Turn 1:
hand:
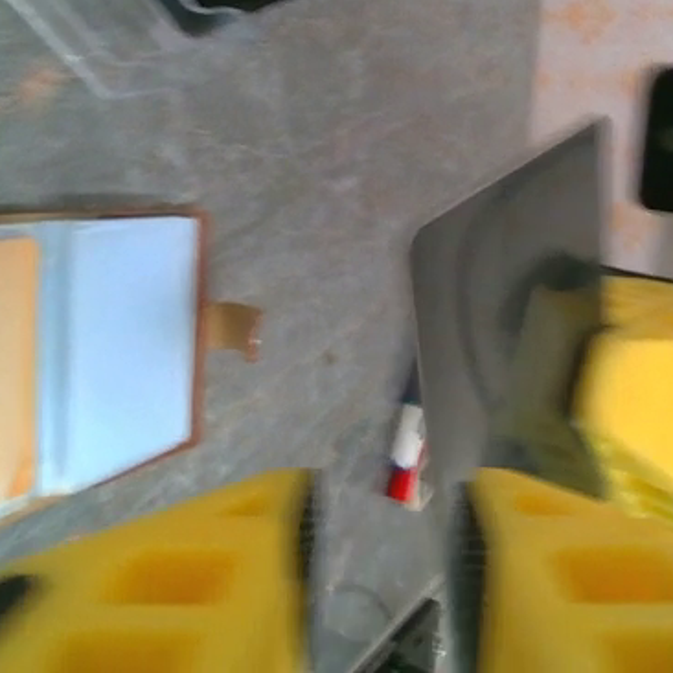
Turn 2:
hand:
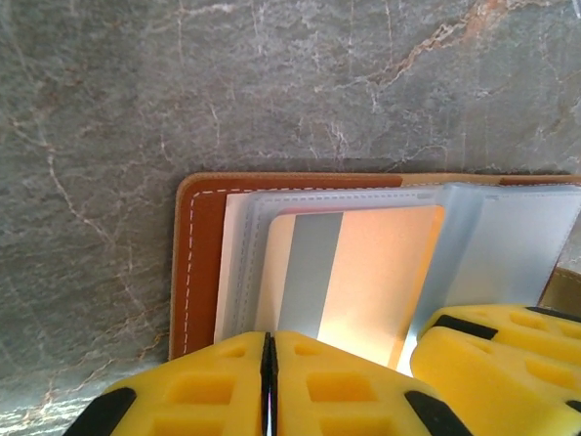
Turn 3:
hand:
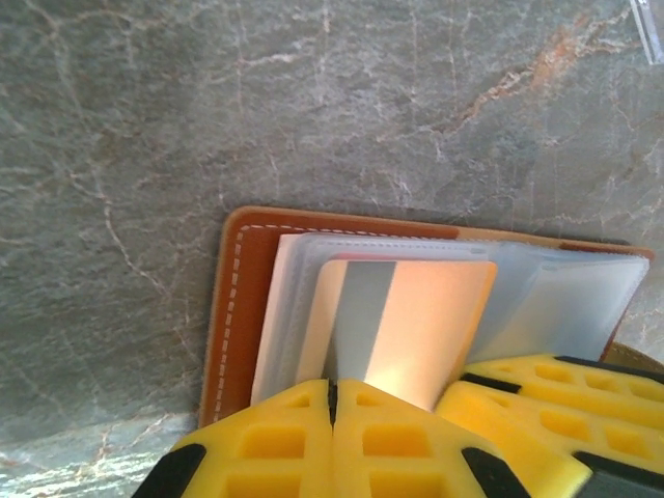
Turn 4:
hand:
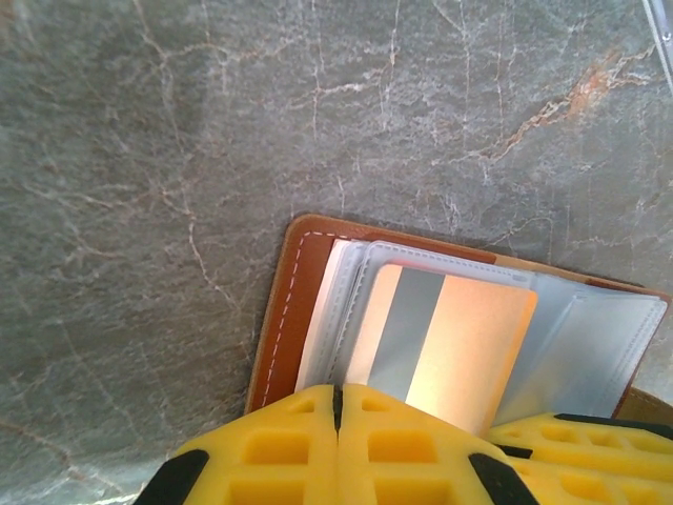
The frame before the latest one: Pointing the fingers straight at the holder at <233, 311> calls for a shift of 20 mm left and 24 mm up.
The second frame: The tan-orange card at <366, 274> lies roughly 31 mm from the fingertips.
